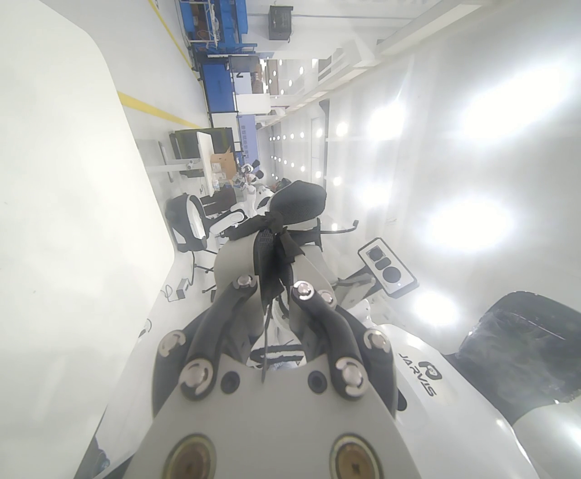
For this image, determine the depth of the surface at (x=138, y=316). It's 47 cm away.
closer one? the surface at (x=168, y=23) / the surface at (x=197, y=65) The surface at (x=168, y=23) sits closer.
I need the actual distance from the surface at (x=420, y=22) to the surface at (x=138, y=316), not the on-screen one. 637 cm or so.
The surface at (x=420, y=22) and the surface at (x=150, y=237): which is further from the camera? The farther one is the surface at (x=420, y=22).
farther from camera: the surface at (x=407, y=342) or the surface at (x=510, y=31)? It would be the surface at (x=510, y=31).
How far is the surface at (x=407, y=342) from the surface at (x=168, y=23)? Around 543 cm.
